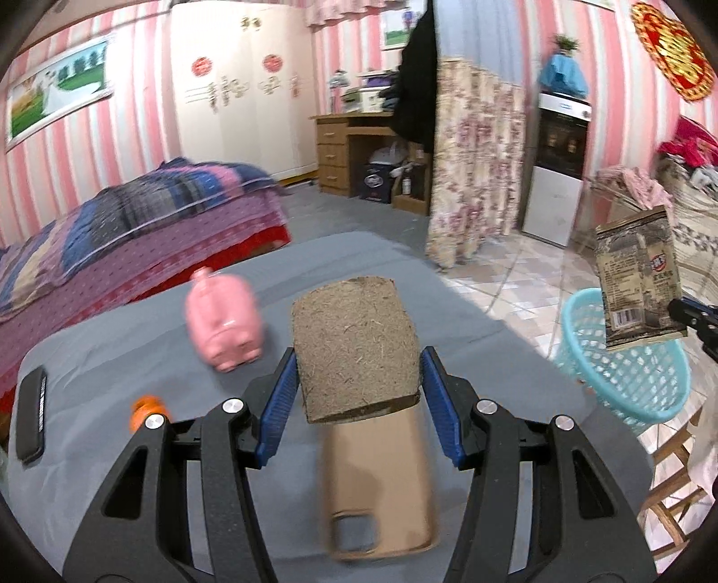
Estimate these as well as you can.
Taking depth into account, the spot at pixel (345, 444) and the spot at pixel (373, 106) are 246.5 cm apart.
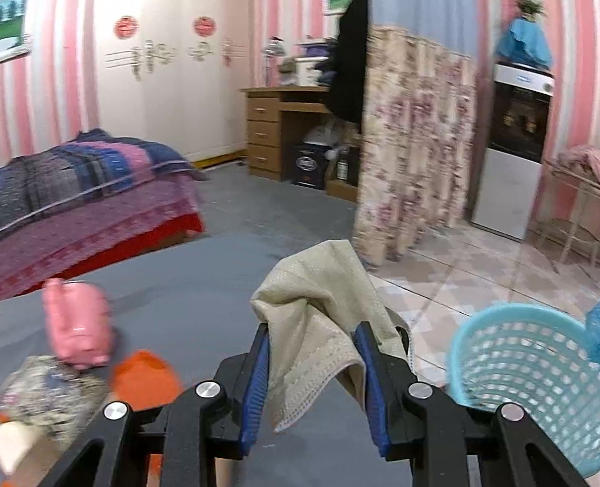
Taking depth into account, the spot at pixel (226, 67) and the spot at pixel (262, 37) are 49.3 cm apart.
